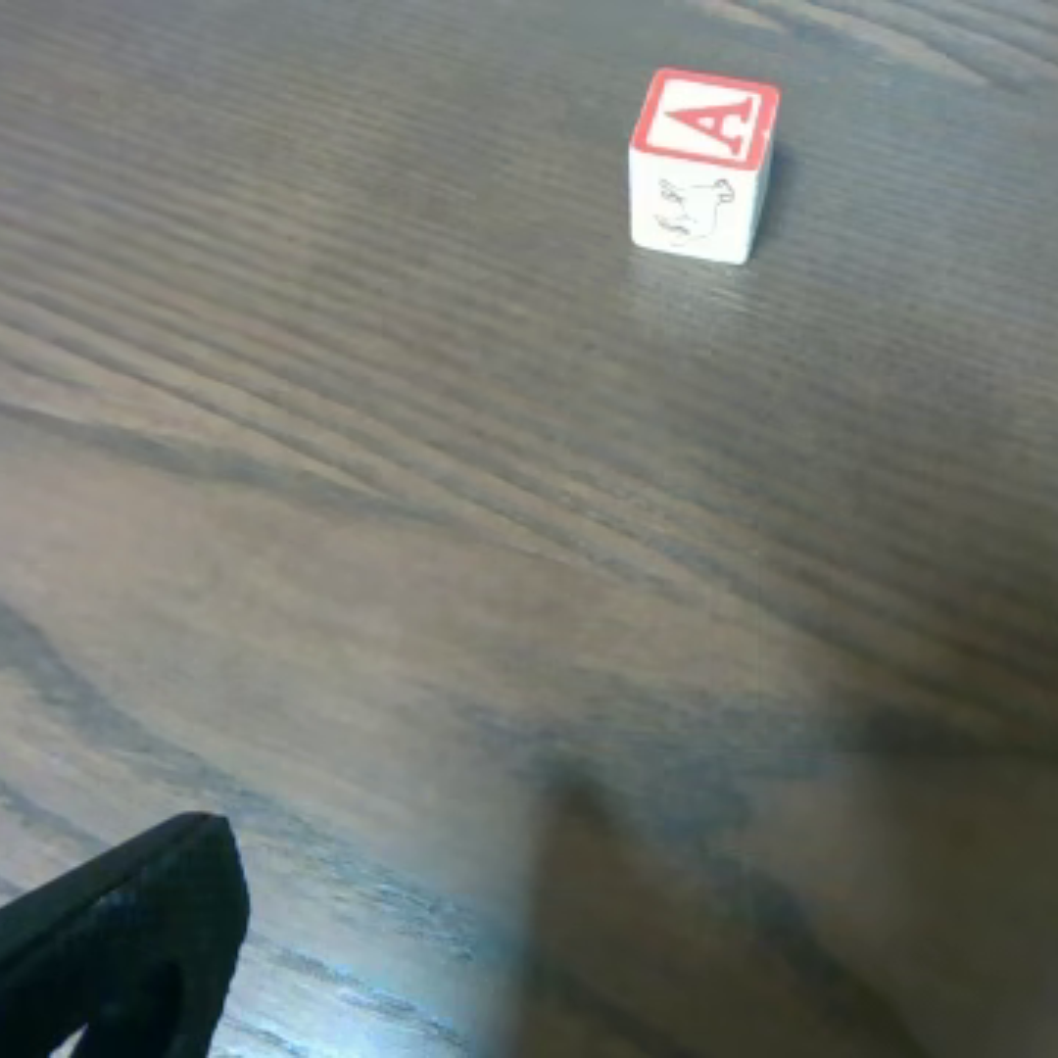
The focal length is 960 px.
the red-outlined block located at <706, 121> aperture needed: 3.0 centimetres
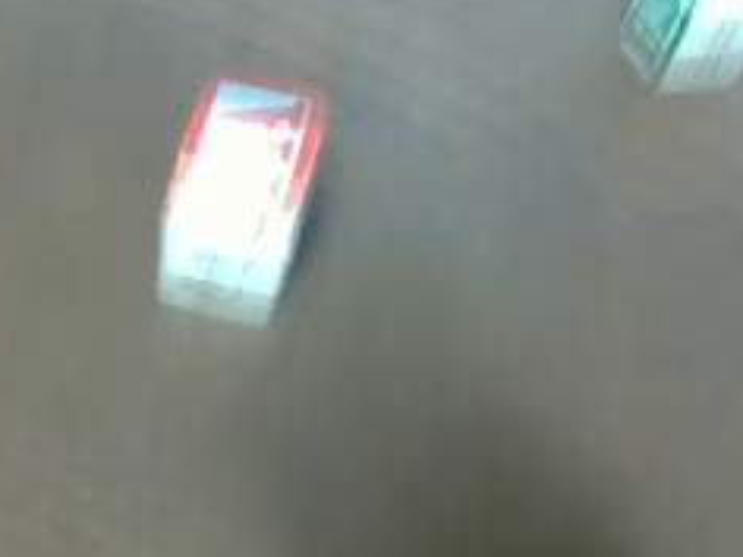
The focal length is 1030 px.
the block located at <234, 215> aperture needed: 3.2 centimetres
